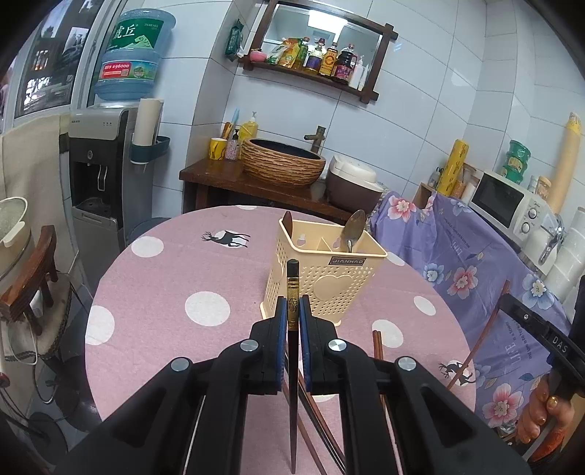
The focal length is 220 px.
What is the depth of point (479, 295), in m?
0.64
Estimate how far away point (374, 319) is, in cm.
39.8
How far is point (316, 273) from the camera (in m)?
0.26
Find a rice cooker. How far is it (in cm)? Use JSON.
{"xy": [353, 182], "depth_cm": 79.3}
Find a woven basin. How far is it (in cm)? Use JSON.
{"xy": [283, 160], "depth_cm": 81.1}
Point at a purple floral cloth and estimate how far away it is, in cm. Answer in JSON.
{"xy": [475, 263], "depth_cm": 71.6}
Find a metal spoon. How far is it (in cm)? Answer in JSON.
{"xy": [353, 227], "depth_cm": 32.1}
